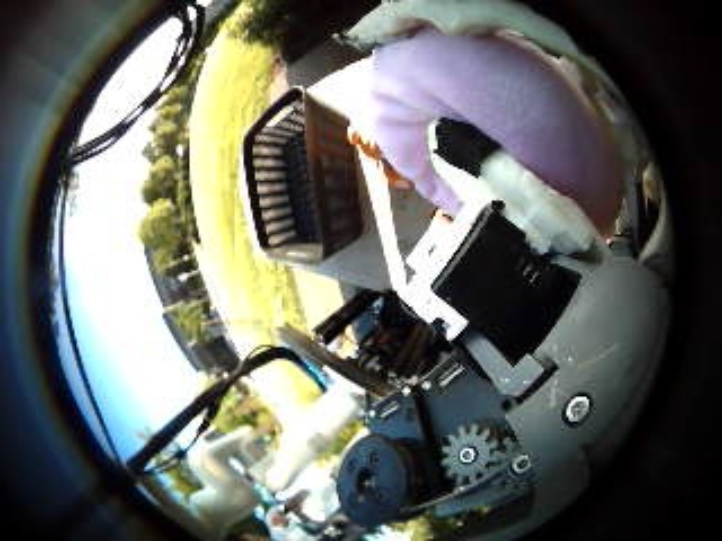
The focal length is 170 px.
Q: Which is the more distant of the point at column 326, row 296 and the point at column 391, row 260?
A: the point at column 326, row 296
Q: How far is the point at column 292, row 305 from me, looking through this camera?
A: about 205.8 cm
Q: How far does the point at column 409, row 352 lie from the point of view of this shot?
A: about 36.0 cm
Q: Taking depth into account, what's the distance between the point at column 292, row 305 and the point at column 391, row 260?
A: about 197.1 cm
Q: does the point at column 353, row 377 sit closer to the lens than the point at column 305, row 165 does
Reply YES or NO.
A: YES
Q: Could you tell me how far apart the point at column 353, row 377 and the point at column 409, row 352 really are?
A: about 14.3 cm
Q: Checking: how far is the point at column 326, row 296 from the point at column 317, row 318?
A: about 43.9 cm
